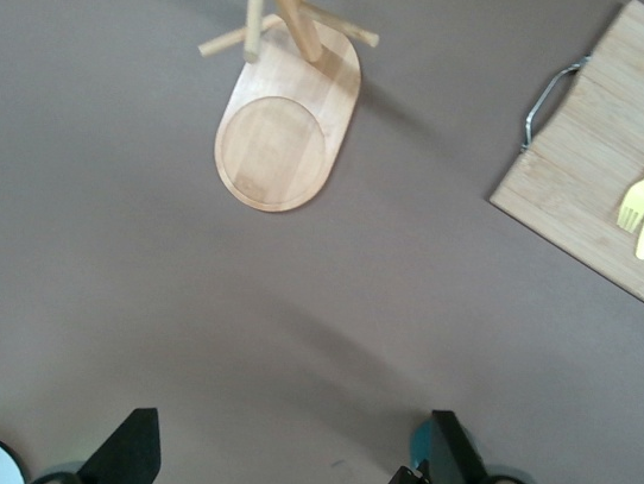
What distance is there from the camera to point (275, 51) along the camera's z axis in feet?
1.720

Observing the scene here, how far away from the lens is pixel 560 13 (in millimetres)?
494

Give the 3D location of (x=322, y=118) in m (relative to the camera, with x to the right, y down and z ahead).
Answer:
(0.001, -0.138, 0.521)

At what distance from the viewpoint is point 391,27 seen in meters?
0.517

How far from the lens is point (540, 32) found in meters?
0.498

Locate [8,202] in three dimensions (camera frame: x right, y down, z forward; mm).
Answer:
(-401, -50, 589)

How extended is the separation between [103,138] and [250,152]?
0.619 ft

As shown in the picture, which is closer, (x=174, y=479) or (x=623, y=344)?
(x=623, y=344)

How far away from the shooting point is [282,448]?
0.563 metres

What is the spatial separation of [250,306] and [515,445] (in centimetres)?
35.4

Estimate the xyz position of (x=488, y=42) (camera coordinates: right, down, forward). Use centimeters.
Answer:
(18.1, -21.6, 50.5)

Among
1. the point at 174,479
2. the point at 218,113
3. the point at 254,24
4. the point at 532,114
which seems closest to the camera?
the point at 254,24

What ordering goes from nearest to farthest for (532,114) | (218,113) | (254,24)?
1. (254,24)
2. (532,114)
3. (218,113)

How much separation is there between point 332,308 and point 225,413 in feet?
0.632

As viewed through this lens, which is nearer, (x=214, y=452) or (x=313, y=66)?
(x=313, y=66)

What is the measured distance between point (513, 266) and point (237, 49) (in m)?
0.403

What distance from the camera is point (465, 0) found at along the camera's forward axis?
1.659ft

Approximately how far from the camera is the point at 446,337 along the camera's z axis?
20.84 inches

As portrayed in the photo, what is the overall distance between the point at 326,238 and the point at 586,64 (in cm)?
32.8

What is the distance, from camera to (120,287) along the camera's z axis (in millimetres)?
577

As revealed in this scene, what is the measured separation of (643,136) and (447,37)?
0.748ft

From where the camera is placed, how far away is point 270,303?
55.3 centimetres

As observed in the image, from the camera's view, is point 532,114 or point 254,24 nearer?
point 254,24
